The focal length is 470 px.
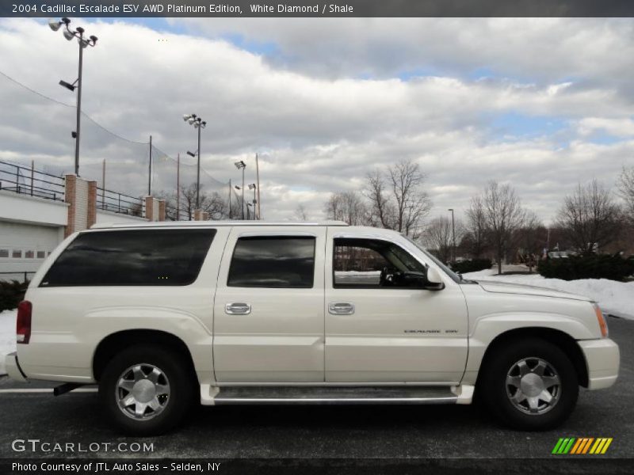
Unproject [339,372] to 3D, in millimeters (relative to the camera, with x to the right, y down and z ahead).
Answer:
(199, 1189, 4105)

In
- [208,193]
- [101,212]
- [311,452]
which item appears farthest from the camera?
[208,193]

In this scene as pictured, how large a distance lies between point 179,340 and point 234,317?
0.57 metres

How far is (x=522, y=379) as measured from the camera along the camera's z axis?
4.16 metres

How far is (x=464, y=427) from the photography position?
434 centimetres

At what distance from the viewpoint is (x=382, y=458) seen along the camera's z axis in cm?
366

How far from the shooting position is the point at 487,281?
16.1 feet

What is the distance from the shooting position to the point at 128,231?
453 centimetres

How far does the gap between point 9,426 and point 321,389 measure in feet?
9.90

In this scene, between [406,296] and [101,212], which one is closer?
[406,296]

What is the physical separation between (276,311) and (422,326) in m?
1.29

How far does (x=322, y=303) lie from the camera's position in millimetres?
4125

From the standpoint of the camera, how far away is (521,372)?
4.17m

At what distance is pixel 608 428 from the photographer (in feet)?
14.1

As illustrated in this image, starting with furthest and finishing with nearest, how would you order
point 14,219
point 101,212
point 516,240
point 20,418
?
point 516,240 > point 101,212 > point 14,219 > point 20,418

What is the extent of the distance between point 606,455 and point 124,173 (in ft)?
126

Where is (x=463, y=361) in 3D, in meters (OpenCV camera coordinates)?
(1.29, 1.09, 4.10)

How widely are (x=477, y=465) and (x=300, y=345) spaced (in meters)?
1.66

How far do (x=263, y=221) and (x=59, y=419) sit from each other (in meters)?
2.83

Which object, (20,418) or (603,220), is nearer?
(20,418)

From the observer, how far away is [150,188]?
39.3 meters

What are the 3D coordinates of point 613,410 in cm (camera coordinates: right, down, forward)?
(306, 178, 480)
